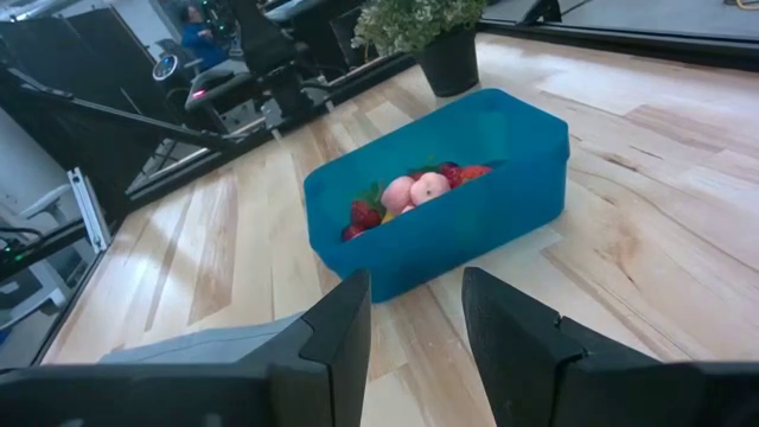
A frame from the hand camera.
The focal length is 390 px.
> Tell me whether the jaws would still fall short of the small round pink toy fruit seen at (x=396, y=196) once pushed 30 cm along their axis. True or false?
false
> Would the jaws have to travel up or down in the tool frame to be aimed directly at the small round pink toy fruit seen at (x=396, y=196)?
down
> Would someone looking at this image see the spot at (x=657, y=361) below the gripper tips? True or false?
true
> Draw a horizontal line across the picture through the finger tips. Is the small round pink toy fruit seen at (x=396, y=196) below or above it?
above
